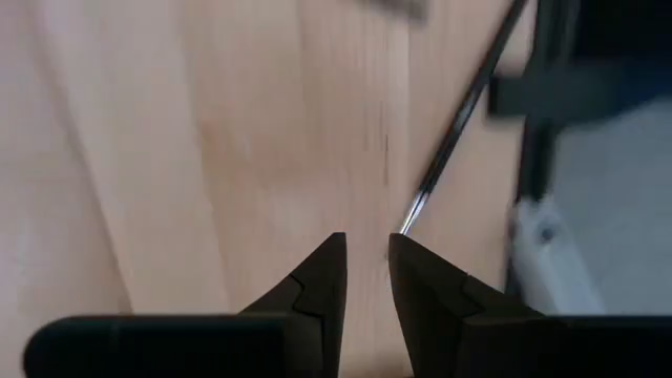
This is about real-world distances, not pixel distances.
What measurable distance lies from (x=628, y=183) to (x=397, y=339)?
0.162 metres

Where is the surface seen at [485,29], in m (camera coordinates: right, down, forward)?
(0.067, -0.074, 0.153)

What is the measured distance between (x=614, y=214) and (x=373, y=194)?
151 mm

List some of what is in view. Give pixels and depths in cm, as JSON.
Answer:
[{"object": "black frame rail", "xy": [546, 95], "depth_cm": 16.6}]

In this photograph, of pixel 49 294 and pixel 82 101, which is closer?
pixel 82 101

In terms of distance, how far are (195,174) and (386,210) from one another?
9.2 cm

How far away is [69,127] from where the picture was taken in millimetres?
136

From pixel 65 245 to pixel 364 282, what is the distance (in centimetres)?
14.3

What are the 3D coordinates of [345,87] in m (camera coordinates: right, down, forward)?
(0.003, -0.046, 0.150)

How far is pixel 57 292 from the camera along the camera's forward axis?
0.157 meters

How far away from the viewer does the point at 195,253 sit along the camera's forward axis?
162 mm

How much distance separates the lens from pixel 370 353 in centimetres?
20.1

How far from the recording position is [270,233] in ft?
0.544

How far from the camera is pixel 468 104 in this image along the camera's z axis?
158mm

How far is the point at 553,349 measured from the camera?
3.6cm

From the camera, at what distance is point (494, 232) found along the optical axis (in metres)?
0.188
